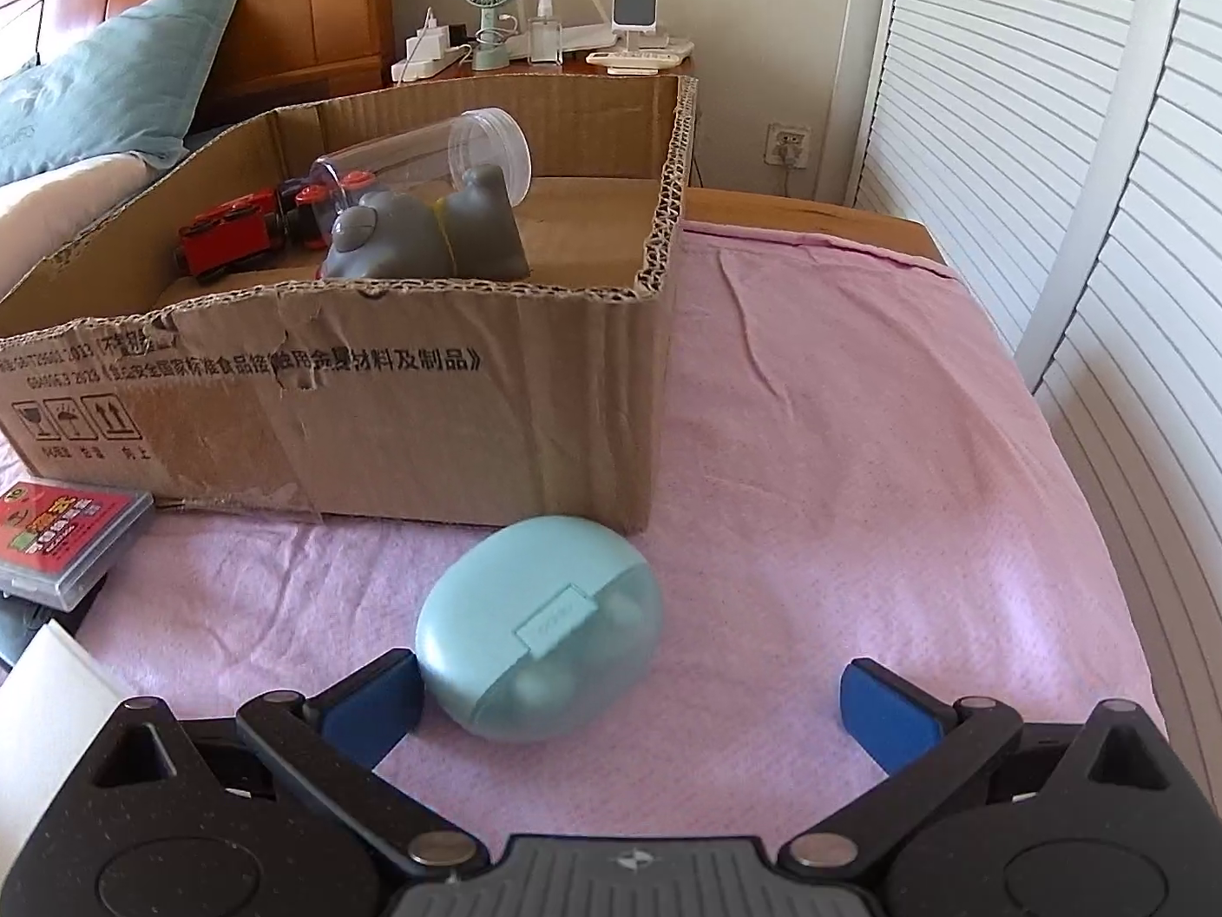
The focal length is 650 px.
<question>With the camera held level facing north, which way from centre lies the grey rubber dog toy, east or west?
A. west
B. east</question>
<answer>A.</answer>
<question>If this image were projected onto a see-through screen, is the grey rubber dog toy on the right or left for viewers on the projector's side?
A. left
B. right</question>
<answer>A.</answer>
